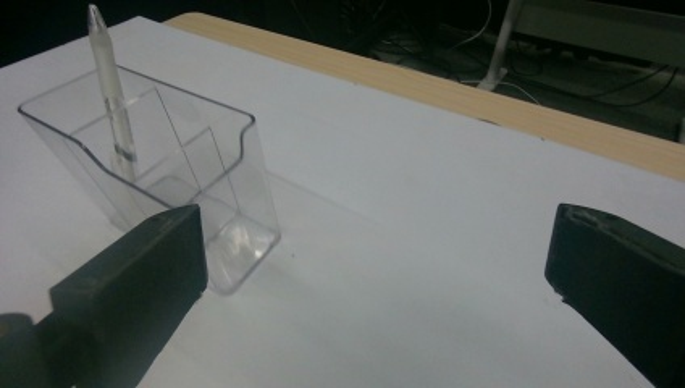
From this vantage point, how far off is the surface at (70, 246)? Answer in millimeters. Leave out the unit. 257
what depth is the surface at (425, 220) at
Answer in millimeters. Leave out the unit. 267
Could you estimate how far the surface at (496, 316) is from the camera? Answer in millimeters. Leave out the unit. 215
Is the surface at (209, 202) out past 100 mm from the camera? Write 1 for yes and 0 for no. 1
What's the depth to the surface at (369, 107)? Answer in millimeters. Leave out the unit. 369
Camera-wise, the surface at (301, 238) or the surface at (428, 122), which is closer? surface at (301, 238)
How much distance lies between the surface at (496, 316) and the surface at (428, 122), point to point? Answer in millimeters. Leave out the unit. 200
